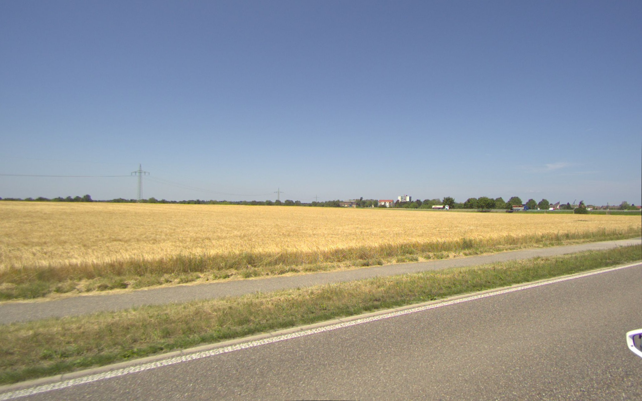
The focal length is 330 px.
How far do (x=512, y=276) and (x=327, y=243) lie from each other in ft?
23.5

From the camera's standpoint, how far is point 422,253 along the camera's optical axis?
13.6 metres

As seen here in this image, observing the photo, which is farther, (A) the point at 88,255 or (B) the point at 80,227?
(B) the point at 80,227

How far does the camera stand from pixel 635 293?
18.6 feet

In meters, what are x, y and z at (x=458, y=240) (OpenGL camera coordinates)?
(7.05, -1.89, -17.21)

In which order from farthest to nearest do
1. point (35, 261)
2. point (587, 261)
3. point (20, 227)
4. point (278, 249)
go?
point (20, 227), point (278, 249), point (587, 261), point (35, 261)

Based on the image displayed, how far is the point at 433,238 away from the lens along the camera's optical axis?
52.0 ft

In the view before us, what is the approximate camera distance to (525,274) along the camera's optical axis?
7.18 m

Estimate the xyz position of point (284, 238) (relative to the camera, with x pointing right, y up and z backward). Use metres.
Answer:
(-1.69, -1.49, -14.21)

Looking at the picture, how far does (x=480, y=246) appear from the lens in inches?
620

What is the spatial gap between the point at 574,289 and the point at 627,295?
0.72 meters

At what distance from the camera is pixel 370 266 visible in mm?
10809

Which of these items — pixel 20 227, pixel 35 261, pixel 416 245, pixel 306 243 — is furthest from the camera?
pixel 20 227

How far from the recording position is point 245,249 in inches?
437

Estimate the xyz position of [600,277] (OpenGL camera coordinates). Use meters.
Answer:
(5.98, -1.56, -7.10)

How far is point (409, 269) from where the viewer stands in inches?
366

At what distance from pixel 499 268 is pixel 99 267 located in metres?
10.6

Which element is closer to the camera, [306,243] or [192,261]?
[192,261]

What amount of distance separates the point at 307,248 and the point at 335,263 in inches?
61.3

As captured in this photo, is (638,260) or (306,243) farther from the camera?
(306,243)

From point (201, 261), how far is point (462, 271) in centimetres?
800

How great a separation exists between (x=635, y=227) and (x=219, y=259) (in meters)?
37.5

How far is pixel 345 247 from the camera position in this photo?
43.9 feet
